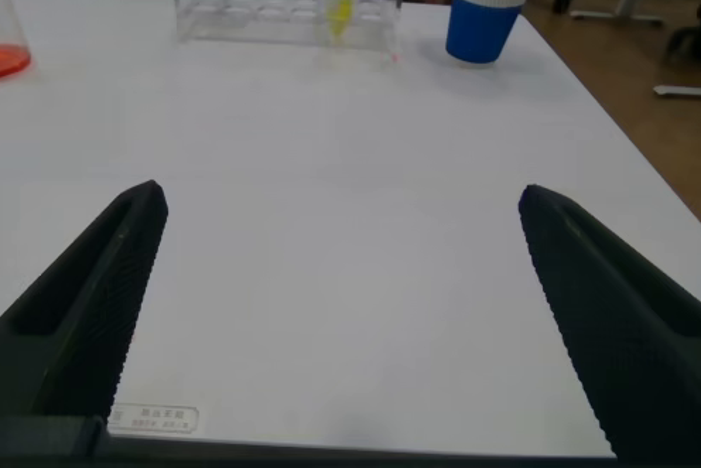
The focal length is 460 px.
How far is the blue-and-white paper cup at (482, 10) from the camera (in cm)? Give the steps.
Real span: about 6.3 cm
Endpoints: (452, 7), (516, 15)
Apparent span = sqrt((516 - 452)^2 + (15 - 7)^2) = 64 px
Depth = focal length * real span / apparent span = 460 * 6.3 / 64 = 45.3 cm
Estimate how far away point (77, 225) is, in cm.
29.5
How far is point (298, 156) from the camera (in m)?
0.362
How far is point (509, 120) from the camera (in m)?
0.418
